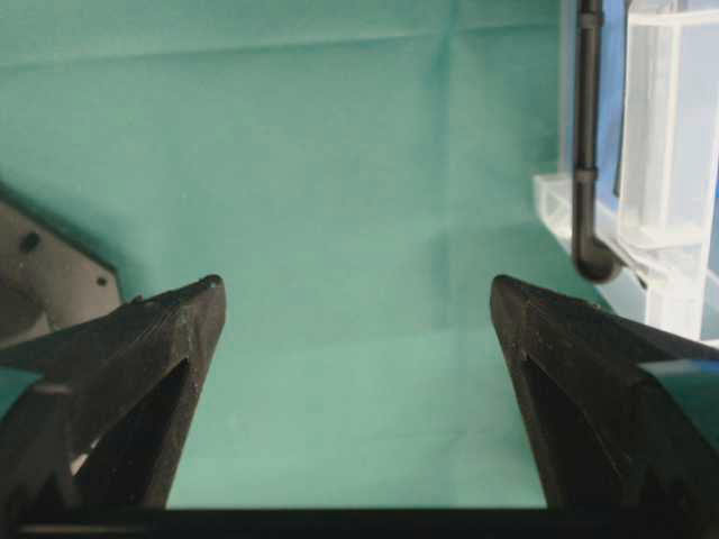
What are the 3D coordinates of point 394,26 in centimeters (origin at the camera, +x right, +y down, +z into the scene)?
(2.3, -11.8, 35.5)

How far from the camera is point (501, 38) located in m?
0.361

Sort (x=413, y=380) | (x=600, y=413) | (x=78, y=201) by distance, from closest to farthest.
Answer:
(x=600, y=413) → (x=78, y=201) → (x=413, y=380)

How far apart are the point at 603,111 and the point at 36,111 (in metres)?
0.270

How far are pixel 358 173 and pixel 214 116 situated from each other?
81mm

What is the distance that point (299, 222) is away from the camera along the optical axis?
0.392 metres

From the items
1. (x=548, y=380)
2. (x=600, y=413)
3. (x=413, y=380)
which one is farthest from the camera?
(x=413, y=380)

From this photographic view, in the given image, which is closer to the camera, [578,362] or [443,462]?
[578,362]

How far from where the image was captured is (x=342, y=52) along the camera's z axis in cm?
35.8

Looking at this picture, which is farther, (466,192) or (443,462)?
(443,462)

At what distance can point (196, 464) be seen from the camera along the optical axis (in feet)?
1.475

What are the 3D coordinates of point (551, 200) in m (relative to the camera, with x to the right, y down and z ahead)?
(0.107, -0.034, 0.376)

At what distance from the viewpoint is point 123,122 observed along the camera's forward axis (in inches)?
14.33

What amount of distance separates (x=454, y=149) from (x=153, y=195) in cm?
16.2

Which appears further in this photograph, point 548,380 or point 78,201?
point 78,201

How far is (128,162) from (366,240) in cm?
13.3

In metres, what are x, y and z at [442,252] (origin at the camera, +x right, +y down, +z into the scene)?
(0.053, -0.007, 0.404)

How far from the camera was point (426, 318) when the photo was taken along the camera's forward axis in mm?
420

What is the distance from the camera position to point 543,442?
0.132 m

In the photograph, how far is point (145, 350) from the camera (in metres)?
0.118

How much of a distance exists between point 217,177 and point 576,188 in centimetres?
18.5

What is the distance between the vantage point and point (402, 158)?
382mm

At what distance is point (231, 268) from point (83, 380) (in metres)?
0.303
